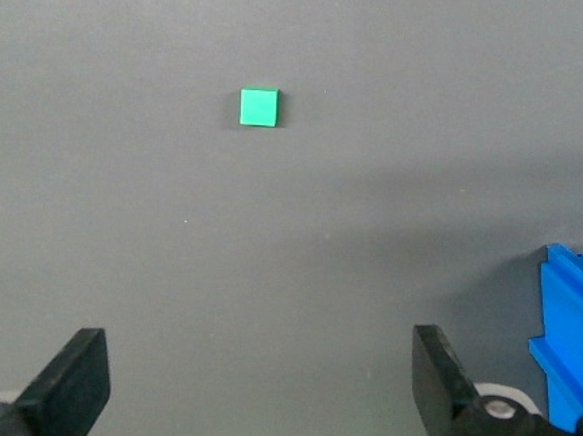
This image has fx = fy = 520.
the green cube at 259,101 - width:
37 mm.
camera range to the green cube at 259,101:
527 mm.
